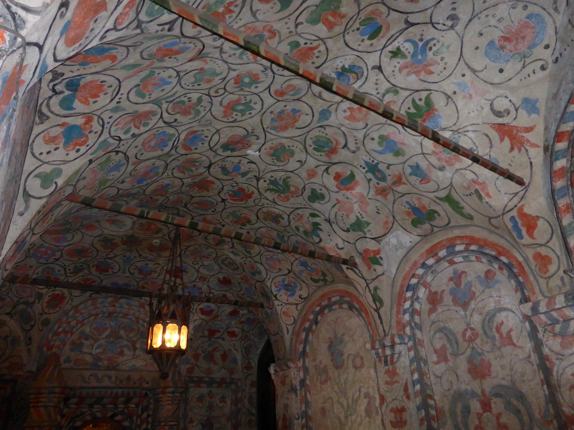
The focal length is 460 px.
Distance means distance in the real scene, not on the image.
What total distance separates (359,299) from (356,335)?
0.53m

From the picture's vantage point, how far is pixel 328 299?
288 inches

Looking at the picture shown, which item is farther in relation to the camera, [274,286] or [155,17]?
[274,286]

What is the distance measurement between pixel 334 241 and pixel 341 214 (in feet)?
1.86

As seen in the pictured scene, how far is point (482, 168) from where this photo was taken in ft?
14.7

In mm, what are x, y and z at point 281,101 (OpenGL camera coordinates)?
(-61, 1178, -4727)

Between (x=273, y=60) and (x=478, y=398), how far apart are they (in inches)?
159

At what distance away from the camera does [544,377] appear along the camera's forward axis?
4234mm

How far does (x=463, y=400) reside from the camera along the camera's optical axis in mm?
4918

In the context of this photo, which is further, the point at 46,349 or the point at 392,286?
the point at 46,349

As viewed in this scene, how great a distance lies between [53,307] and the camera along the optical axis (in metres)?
7.83

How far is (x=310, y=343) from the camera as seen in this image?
7.48 meters

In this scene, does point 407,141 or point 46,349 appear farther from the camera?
point 46,349

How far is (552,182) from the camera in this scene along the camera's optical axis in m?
4.14

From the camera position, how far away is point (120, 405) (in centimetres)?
807

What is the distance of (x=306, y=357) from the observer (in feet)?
24.6

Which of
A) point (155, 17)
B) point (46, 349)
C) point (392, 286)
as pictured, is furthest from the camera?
point (46, 349)

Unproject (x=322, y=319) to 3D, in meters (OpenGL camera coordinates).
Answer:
(0.56, -1.69, -7.36)

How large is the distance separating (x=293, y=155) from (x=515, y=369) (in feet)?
10.8

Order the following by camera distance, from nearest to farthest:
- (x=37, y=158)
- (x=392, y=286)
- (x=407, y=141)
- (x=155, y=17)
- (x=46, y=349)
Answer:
(x=155, y=17), (x=37, y=158), (x=407, y=141), (x=392, y=286), (x=46, y=349)

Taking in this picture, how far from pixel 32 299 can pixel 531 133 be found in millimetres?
7528

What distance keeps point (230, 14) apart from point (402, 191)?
2819 millimetres

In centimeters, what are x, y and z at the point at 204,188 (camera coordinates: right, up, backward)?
(-114, 37, -634)
